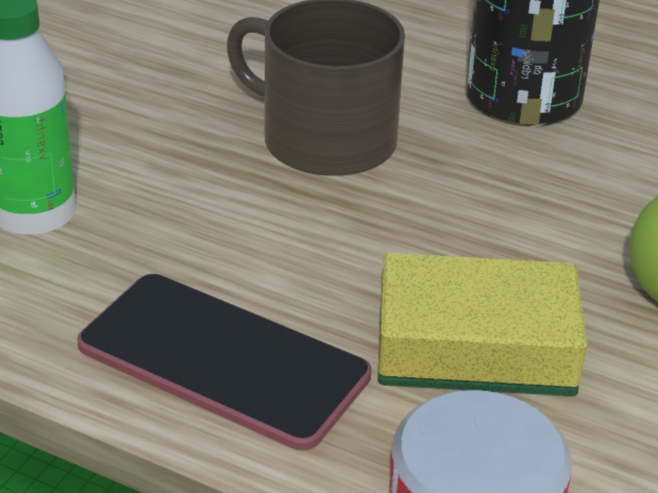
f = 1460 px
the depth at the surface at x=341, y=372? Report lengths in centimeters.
76.2 centimetres
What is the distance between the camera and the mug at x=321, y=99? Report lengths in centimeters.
88.1 centimetres
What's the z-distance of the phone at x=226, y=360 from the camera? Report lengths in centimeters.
76.7 centimetres
